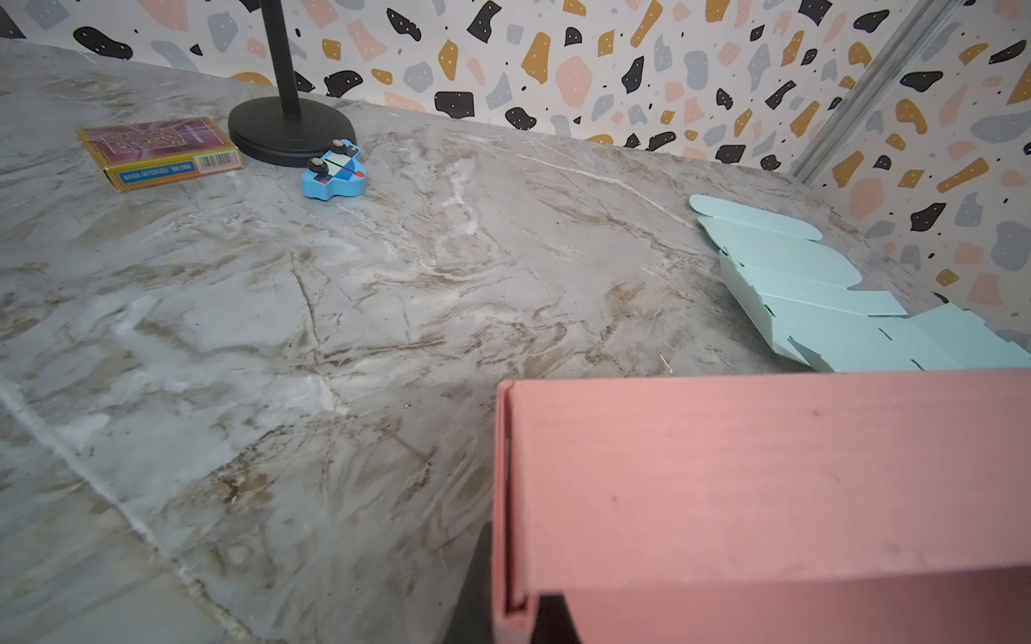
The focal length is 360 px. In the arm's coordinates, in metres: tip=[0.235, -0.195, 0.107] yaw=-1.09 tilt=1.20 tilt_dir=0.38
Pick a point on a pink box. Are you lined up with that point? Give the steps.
Pink box: pixel (814, 506)
Going straight down, the gripper lands at: (505, 548)
Gap right in the image ≈ 0.036 m
Gap up in the image ≈ -0.005 m, ignoring height (the point only appears above the landing spot because of the viewpoint)
Image right, in the arm's axes = (cos(yaw), sin(yaw)) = (cos(-1.09), sin(-1.09)) = (0.462, -0.887)
Image up, in the arm's axes = (-sin(yaw), cos(yaw)) = (0.887, 0.462)
Move = gap right × image right + gap up × image up = 0.036 × (0.462, -0.887) + (-0.005) × (0.887, 0.462) = (0.012, -0.034) m
Target = tip + move = (0.235, -0.195) + (0.012, -0.034) = (0.247, -0.229) m
Length of the move = √(0.012² + (-0.034)²) = 0.036 m
Lined up (within 0.02 m)? 0.036 ≥ 0.02, so no
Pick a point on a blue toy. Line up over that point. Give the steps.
Blue toy: pixel (334, 175)
Going straight down, the gripper lands at: (505, 548)
Gap right in the image ≈ -0.134 m
Gap up in the image ≈ 0.291 m
Image right, in the arm's axes = (cos(yaw), sin(yaw)) = (cos(-1.09), sin(-1.09)) = (0.462, -0.887)
Image up, in the arm's axes = (-sin(yaw), cos(yaw)) = (0.887, 0.462)
Move = gap right × image right + gap up × image up = -0.134 × (0.462, -0.887) + 0.291 × (0.887, 0.462) = (0.196, 0.253) m
Target = tip + move = (0.235, -0.195) + (0.196, 0.253) = (0.431, 0.058) m
Length of the move = √(0.196² + 0.253²) = 0.320 m
Lined up already (within 0.02 m)? 0.320 ≥ 0.02, so no
